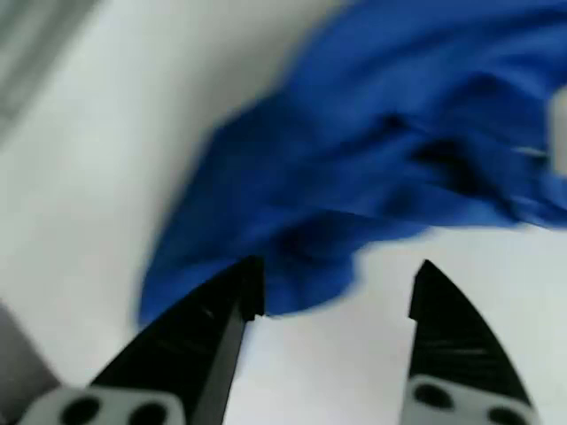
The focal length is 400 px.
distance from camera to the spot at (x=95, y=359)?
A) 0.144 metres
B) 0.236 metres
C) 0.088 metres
B
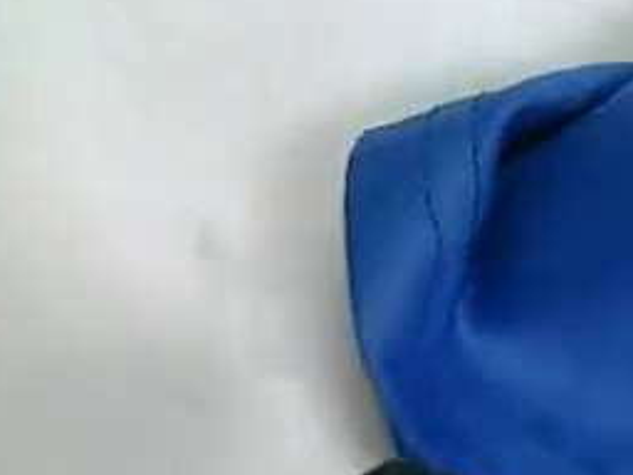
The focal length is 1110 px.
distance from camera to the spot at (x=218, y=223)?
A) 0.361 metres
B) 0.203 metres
B
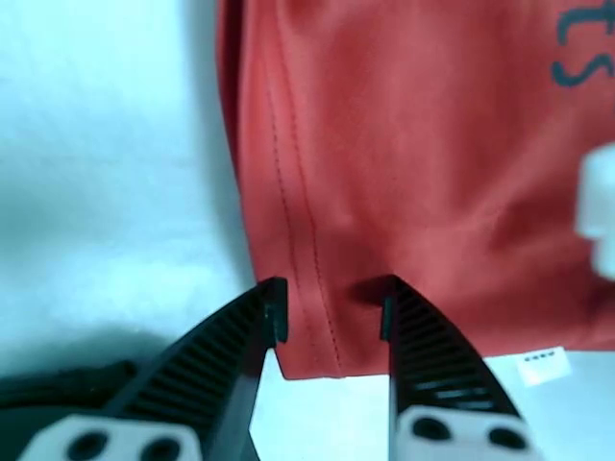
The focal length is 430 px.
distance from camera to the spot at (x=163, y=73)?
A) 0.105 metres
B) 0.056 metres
A
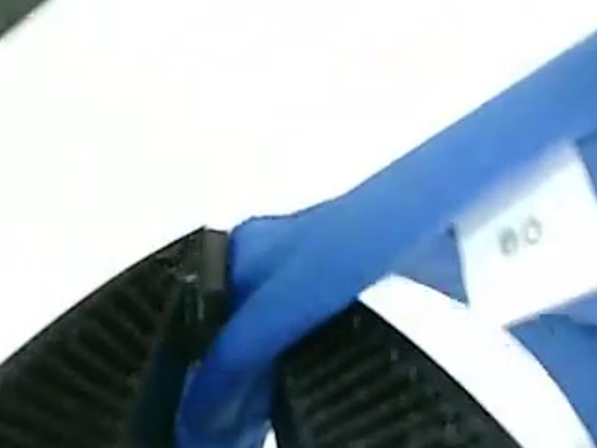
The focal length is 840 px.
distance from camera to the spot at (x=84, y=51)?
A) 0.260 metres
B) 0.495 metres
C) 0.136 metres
B
